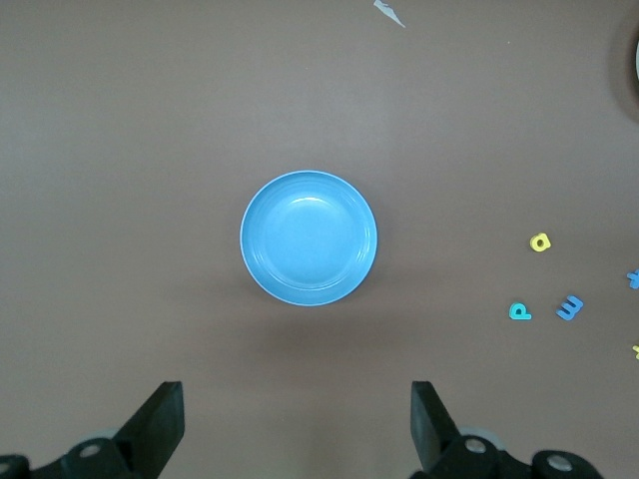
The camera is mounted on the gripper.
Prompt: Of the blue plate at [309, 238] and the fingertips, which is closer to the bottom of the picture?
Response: the fingertips

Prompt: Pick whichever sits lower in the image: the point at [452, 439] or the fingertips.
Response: the point at [452, 439]

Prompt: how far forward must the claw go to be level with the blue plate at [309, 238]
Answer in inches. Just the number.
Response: 16.3

